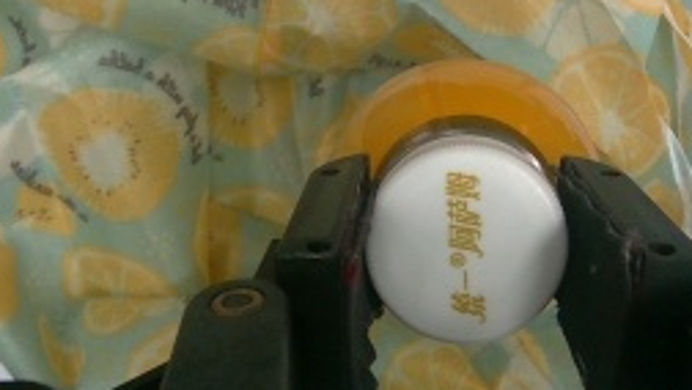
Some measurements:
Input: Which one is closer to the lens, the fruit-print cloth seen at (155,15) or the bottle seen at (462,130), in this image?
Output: the bottle
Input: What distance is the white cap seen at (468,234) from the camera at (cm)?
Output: 9.2 centimetres
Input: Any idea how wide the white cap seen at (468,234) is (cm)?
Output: 3.0 centimetres
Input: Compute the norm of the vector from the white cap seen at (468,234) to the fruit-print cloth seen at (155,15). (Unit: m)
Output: 0.134 metres
